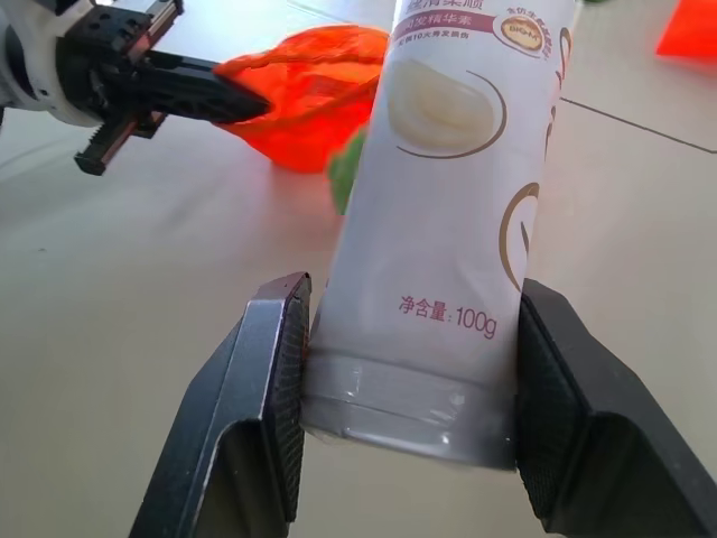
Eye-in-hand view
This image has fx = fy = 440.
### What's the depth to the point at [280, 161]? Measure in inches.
10.9 inches

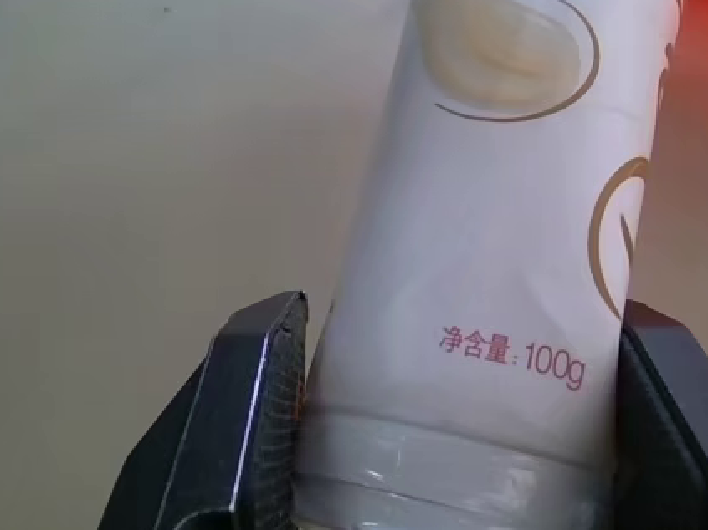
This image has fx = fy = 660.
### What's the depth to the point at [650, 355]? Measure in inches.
2.9 inches

